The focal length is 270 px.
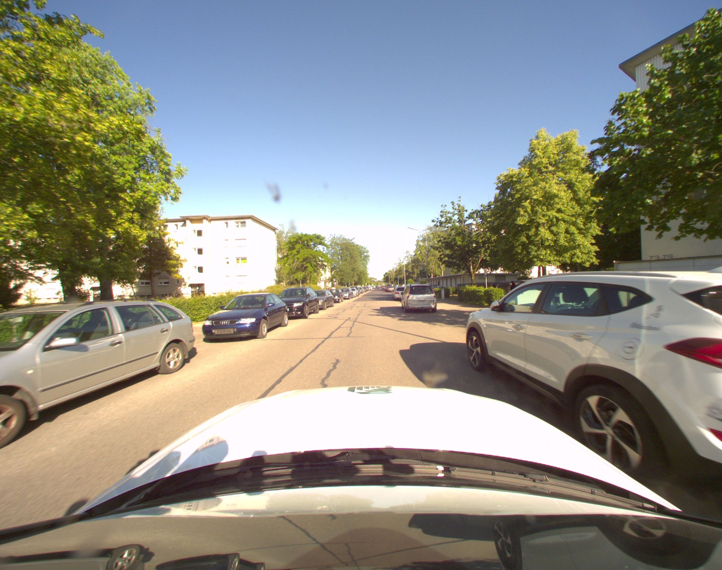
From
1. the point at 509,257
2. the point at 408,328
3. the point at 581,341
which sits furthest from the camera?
the point at 509,257

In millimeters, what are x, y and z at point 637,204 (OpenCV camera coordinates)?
(6139, -1754, 6103)

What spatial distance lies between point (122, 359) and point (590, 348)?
19.8 feet

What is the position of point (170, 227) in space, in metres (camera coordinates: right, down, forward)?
(-29.13, -8.19, 40.15)

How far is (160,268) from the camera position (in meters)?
33.0

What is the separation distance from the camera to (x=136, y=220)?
12444mm

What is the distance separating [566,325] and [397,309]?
575 inches

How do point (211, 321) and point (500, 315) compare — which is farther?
point (211, 321)

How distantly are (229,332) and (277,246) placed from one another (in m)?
55.8

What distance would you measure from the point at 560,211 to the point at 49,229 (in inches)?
911

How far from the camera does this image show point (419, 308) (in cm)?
1469

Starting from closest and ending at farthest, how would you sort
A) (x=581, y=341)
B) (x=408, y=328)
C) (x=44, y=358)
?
1. (x=581, y=341)
2. (x=44, y=358)
3. (x=408, y=328)

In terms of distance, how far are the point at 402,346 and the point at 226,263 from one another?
3991 cm

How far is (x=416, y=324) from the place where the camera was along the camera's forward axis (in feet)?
34.4

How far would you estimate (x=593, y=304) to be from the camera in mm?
2506

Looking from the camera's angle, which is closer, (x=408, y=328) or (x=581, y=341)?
(x=581, y=341)

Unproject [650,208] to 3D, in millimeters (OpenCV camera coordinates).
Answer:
(7258, -1879, 6889)

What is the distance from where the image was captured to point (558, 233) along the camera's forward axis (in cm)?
1612

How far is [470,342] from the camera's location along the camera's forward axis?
502 centimetres

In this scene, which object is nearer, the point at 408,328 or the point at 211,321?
the point at 211,321

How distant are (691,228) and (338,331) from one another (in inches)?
370

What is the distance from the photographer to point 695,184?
5.65 m

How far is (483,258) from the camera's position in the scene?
2919 centimetres
